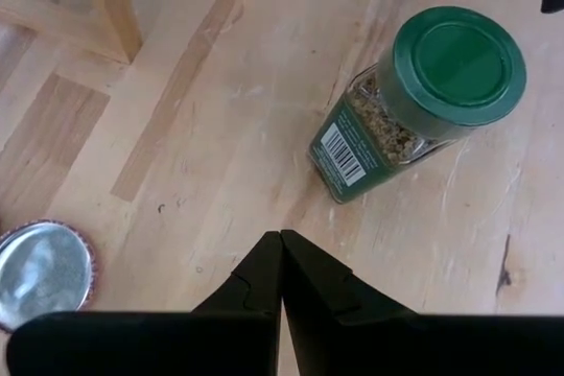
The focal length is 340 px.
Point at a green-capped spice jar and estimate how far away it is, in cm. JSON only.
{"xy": [443, 85], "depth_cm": 10.8}
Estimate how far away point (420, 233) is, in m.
0.203
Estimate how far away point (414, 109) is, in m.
0.109
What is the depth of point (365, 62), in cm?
23.1
